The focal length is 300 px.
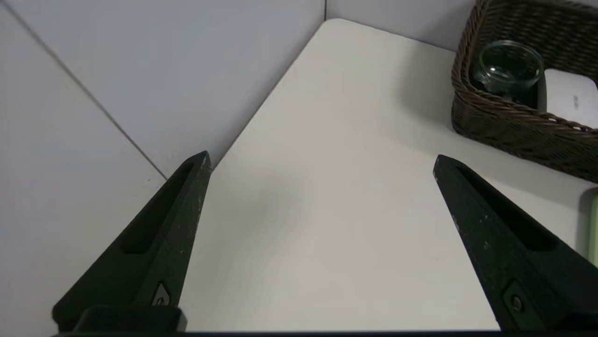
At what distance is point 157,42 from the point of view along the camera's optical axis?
25.2 cm

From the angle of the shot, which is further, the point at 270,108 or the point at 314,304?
the point at 270,108

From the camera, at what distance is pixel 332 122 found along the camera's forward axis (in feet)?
1.39

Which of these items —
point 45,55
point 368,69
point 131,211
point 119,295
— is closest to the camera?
point 119,295

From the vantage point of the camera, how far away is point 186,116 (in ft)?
1.07

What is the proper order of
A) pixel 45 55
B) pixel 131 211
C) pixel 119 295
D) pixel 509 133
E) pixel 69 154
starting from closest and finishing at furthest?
pixel 119 295
pixel 45 55
pixel 69 154
pixel 131 211
pixel 509 133

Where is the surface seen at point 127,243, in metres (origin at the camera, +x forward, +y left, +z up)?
(0.077, 0.044, -0.019)

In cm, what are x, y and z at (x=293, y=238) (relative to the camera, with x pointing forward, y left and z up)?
(34.5, 0.6, -7.7)

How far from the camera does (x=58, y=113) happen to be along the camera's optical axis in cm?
20.4

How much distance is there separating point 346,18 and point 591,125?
381 millimetres

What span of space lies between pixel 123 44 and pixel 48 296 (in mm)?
222

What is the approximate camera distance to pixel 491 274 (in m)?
0.08

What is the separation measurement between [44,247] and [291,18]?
401 mm

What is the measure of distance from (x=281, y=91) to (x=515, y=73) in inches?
12.74

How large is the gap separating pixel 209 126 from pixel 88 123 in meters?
0.16

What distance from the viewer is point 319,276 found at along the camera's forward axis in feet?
1.06

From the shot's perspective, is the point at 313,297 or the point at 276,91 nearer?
the point at 313,297

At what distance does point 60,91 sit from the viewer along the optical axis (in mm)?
199

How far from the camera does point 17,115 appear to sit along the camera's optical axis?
0.599 feet

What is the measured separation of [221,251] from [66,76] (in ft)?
0.72

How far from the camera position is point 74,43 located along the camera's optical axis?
0.20 meters

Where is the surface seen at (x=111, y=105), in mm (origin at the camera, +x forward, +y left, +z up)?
(238, 149, 52)

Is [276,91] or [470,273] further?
[276,91]
